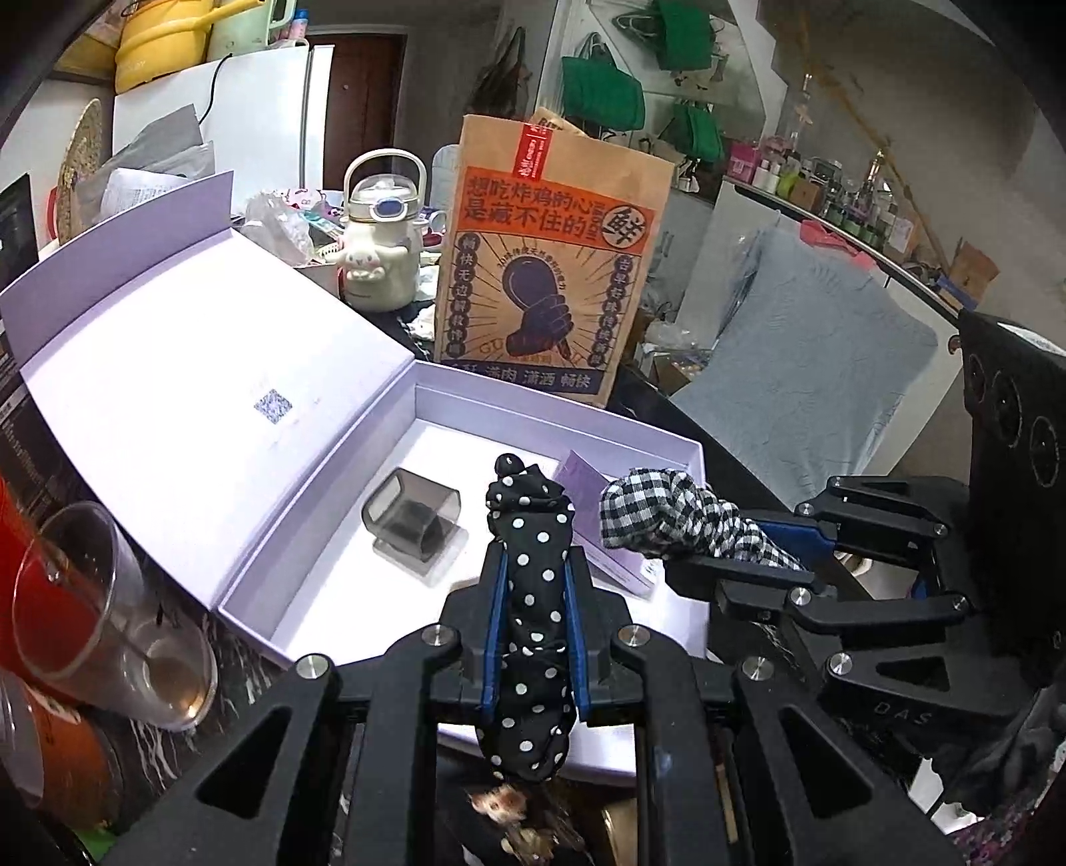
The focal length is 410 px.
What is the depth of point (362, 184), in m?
0.358
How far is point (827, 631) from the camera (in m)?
0.086
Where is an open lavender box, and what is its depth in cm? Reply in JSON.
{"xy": [673, 443], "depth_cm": 27.9}
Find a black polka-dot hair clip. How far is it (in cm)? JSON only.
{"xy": [533, 580], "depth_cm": 10.6}
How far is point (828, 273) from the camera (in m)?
0.614
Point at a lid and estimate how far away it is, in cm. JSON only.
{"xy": [200, 400], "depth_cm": 17.3}
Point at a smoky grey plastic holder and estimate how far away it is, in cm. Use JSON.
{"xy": [414, 523], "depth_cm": 21.7}
